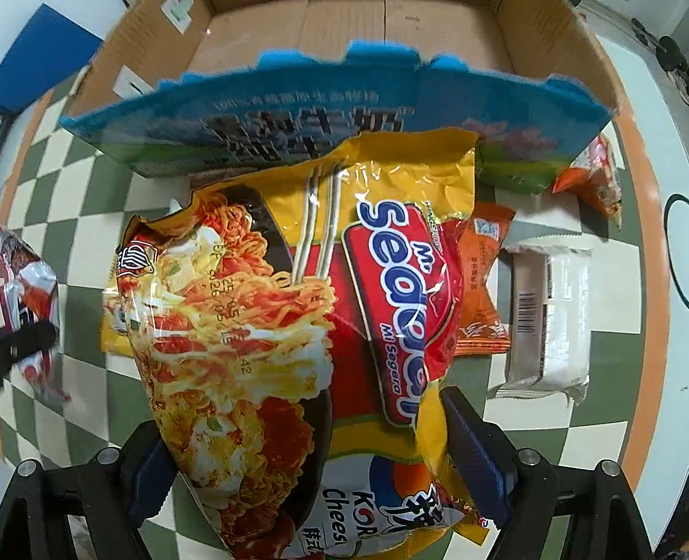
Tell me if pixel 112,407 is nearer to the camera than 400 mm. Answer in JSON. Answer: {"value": true}
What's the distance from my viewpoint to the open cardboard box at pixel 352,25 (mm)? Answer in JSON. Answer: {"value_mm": 242}
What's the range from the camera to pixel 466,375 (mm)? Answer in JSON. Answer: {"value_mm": 203}
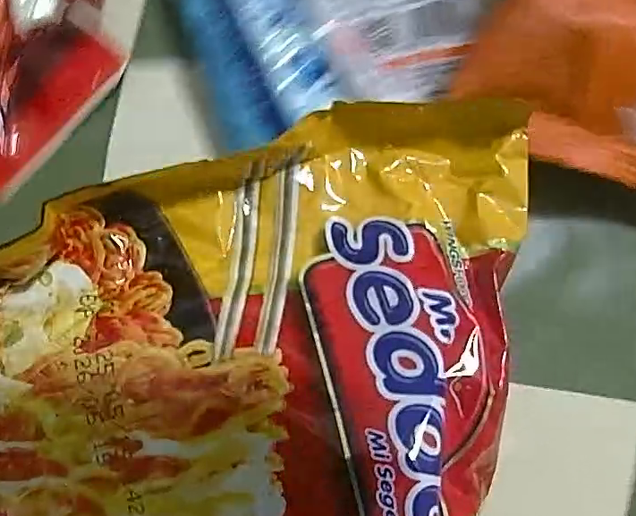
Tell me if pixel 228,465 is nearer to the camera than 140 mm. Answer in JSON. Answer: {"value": true}
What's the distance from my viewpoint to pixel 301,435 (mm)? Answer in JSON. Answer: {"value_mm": 77}
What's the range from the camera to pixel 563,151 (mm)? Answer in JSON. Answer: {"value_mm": 132}
